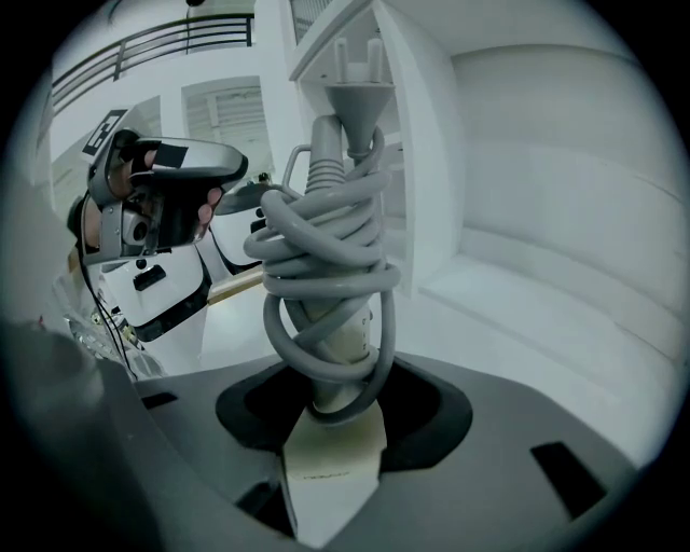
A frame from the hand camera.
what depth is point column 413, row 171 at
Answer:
18.1 cm
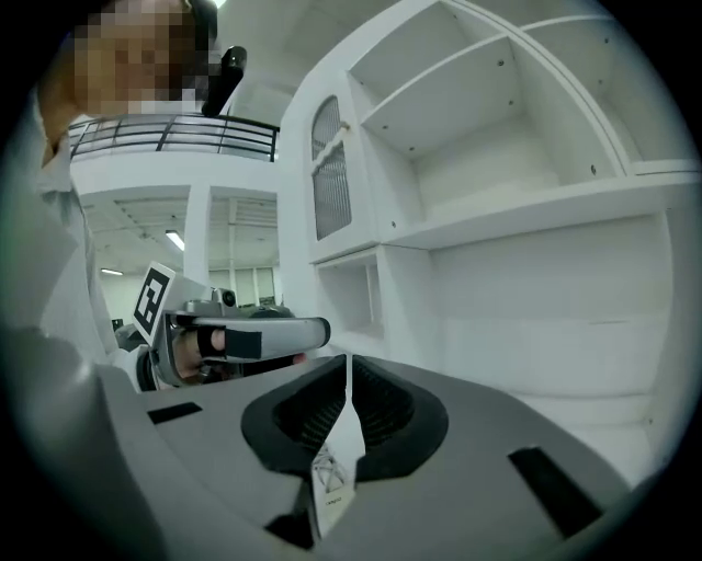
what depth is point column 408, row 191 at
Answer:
43.0 cm
